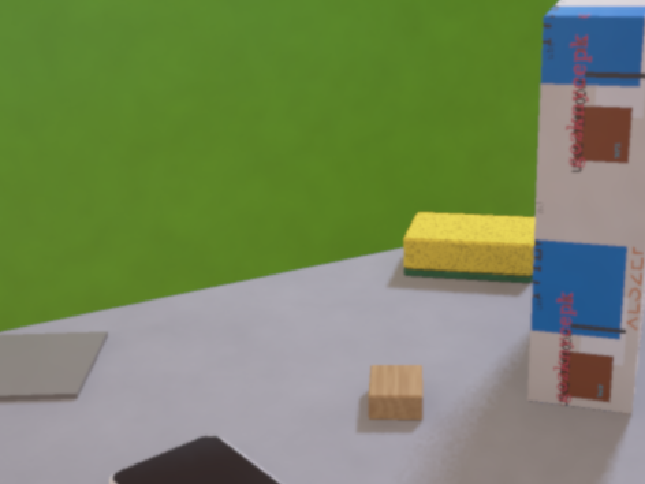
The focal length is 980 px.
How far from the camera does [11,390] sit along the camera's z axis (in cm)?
61.6

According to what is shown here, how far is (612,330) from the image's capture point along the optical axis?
551mm

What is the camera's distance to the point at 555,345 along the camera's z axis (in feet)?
1.857

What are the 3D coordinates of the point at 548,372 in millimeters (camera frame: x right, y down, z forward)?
(132, 76, 573)

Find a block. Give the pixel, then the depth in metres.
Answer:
(395,393), 0.567 metres

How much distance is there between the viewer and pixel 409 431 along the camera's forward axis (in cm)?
55.9

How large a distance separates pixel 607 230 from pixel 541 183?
0.043 metres

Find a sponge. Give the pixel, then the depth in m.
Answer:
(470, 248), 0.751 m

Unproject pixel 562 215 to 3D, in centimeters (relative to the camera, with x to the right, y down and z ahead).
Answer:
(13.2, -1.5, 53.9)

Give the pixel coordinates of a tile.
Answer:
(25, 368)

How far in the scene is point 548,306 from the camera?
1.836ft

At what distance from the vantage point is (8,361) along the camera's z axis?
0.653 meters

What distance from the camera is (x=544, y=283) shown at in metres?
0.556

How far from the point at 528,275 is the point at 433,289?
2.87 inches

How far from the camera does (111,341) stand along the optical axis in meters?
0.686

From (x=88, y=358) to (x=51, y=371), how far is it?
0.085 ft
